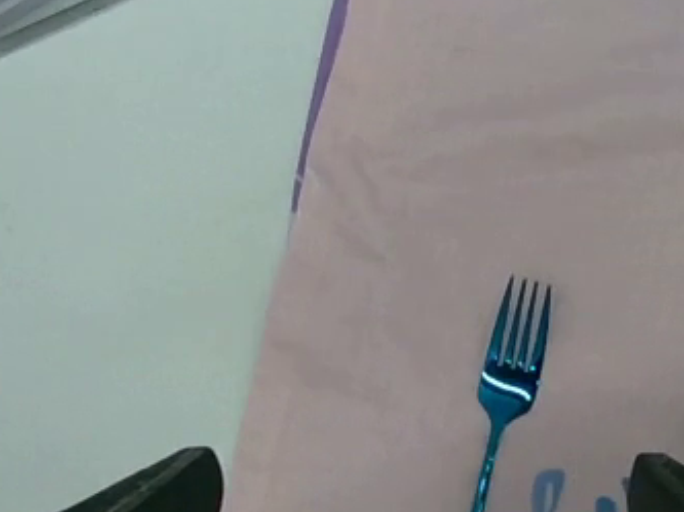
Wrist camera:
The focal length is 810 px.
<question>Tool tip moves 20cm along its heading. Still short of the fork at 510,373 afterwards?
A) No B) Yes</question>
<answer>A</answer>
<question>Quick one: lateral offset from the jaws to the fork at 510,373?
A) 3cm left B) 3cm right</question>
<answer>B</answer>
